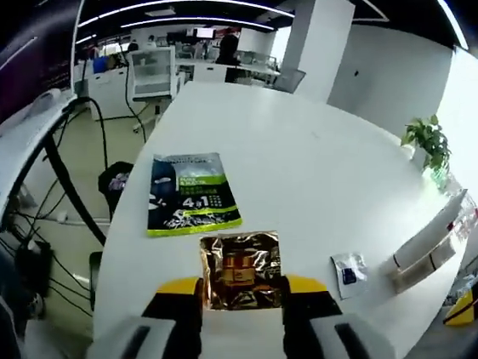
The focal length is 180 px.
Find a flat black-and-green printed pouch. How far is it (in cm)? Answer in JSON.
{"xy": [189, 194], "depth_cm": 24.4}
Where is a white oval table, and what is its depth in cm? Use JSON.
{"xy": [323, 174], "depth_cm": 34.4}
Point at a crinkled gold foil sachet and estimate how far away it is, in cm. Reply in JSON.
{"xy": [240, 269], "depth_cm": 11.3}
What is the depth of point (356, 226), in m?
0.26
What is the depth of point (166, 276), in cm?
16.5
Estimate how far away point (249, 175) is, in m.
0.30
